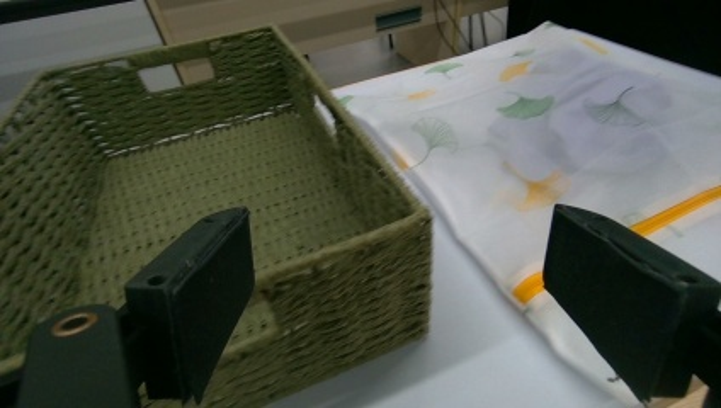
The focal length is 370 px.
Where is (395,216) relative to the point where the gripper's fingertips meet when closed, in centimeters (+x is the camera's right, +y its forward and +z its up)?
(1.1, 10.5, 0.0)

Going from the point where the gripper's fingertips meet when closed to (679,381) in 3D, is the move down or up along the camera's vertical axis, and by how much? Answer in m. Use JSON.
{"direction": "down", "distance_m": 0.025}

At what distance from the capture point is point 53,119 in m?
0.372

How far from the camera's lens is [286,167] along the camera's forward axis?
1.358 ft

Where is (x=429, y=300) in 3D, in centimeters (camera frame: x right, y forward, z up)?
(4.2, 22.8, -5.9)

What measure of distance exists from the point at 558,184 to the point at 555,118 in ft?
0.423

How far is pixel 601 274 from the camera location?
78mm

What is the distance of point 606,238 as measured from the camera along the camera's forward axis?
78 mm

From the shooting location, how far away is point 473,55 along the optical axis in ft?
1.948

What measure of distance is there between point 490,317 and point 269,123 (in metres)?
0.363

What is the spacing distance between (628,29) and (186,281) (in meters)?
1.220

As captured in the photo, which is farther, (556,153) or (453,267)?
(556,153)

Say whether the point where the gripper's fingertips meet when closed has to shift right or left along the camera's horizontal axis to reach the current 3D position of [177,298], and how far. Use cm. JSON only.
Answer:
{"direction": "left", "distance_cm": 4.1}

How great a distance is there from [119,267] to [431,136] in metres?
0.344

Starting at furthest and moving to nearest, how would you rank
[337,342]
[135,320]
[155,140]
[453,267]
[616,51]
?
[616,51]
[155,140]
[453,267]
[337,342]
[135,320]

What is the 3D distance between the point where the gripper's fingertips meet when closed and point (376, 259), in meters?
0.072

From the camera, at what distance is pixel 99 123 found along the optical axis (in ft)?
1.423

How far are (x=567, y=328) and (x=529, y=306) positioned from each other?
2.6cm

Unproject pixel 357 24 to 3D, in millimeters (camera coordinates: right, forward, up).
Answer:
(-12, 1474, 721)

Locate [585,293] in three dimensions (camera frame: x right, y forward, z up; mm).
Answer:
(51, 83, -20)

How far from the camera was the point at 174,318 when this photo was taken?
0.063m

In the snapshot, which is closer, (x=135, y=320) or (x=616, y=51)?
(x=135, y=320)

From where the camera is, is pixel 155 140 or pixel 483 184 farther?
pixel 155 140

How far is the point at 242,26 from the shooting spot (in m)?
1.316

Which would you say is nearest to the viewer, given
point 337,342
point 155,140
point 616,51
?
point 337,342

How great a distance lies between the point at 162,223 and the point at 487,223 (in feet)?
1.020

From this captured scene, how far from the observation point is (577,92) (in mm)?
479
